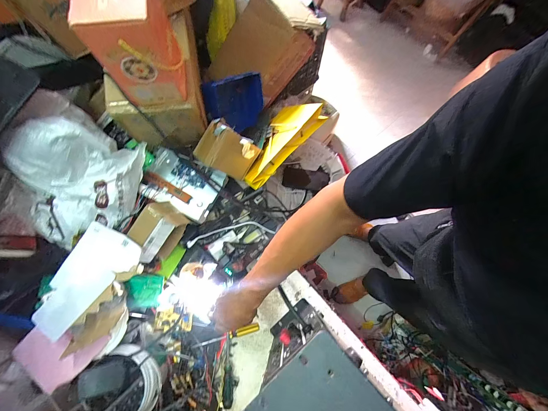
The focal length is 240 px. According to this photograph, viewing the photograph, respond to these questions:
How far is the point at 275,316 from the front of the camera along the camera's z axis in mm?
656

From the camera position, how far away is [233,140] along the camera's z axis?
2.038 feet

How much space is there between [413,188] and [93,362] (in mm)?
672

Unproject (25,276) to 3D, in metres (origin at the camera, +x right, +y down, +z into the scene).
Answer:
(-0.512, 0.147, 0.501)

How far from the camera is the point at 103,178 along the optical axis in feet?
1.795

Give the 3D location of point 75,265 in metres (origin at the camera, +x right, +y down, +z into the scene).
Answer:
(-0.410, 0.124, 0.503)

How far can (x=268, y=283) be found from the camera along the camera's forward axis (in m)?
0.442

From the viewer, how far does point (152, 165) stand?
686 millimetres

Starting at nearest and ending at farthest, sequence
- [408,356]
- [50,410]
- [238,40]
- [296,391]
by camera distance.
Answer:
[296,391] → [50,410] → [238,40] → [408,356]

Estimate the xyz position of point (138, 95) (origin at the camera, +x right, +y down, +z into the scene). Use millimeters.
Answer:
(-269, -219, 484)

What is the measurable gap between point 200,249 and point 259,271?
0.273 m

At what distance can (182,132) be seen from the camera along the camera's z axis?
63.4cm

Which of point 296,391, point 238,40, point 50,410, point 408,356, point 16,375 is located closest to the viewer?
point 296,391

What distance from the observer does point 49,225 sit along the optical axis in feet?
1.690

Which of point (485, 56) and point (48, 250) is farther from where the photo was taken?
point (485, 56)

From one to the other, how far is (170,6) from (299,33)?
1.239 feet

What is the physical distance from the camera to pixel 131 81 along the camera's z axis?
452mm

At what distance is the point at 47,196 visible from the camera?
519 millimetres

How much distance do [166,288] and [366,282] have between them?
86.7cm

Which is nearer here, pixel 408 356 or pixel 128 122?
pixel 128 122

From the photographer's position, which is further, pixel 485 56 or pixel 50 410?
pixel 485 56

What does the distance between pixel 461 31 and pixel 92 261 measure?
2.013 meters

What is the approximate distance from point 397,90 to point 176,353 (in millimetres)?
1696
